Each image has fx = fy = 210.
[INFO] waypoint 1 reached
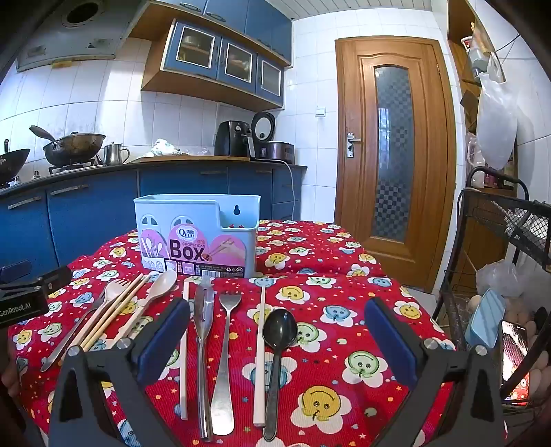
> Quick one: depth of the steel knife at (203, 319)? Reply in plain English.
Around 17.6 centimetres.
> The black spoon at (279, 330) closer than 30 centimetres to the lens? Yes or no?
yes
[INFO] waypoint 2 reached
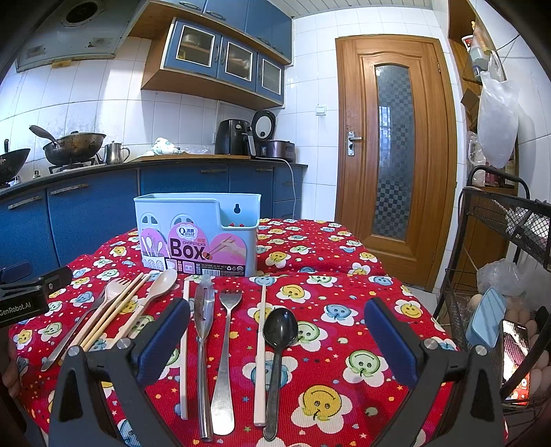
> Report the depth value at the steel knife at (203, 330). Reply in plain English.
I'd estimate 16.6 centimetres.
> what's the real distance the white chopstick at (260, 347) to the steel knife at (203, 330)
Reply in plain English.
The distance is about 5.3 centimetres.
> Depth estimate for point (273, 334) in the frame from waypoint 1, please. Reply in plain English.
Estimated at 16.2 centimetres.
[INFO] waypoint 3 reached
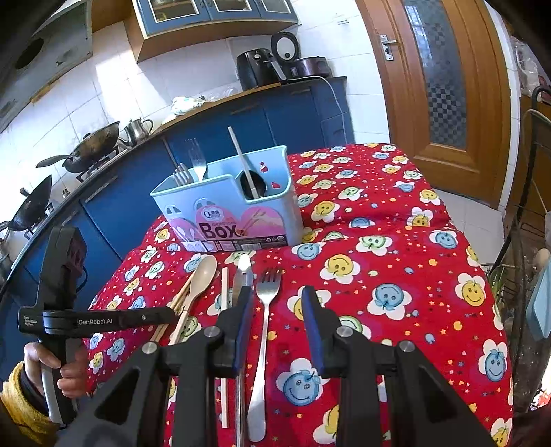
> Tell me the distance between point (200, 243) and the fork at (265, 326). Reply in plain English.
It's about 16.8 centimetres.
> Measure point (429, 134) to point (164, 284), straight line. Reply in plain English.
I get 147.9 centimetres.
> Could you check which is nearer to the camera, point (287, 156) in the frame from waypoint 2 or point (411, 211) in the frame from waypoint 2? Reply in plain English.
Point (411, 211) in the frame from waypoint 2 is the nearer one.
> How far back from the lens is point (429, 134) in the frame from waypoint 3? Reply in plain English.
Roughly 93.3 centimetres from the viewpoint.
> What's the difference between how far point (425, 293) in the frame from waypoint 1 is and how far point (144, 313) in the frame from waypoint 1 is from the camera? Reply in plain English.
Roughly 105.2 centimetres.
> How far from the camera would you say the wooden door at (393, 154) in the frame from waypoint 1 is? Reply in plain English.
The camera is 118.7 centimetres from the wooden door at (393, 154) in the frame from waypoint 1.
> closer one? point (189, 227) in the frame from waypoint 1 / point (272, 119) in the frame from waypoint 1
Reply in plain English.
Point (189, 227) in the frame from waypoint 1 sits closer.
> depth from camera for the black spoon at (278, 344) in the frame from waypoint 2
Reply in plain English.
The camera is 15.5 centimetres from the black spoon at (278, 344) in the frame from waypoint 2.
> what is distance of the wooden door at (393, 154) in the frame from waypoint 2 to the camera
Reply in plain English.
Roughly 118.5 centimetres from the viewpoint.
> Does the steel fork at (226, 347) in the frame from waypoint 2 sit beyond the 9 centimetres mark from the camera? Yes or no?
yes
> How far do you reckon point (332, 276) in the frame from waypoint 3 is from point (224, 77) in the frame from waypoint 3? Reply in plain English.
149.0 centimetres
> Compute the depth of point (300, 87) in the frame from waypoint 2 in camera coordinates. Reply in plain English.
Maybe 142.1 centimetres.
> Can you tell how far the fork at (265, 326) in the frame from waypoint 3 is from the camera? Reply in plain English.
About 17.7 centimetres.
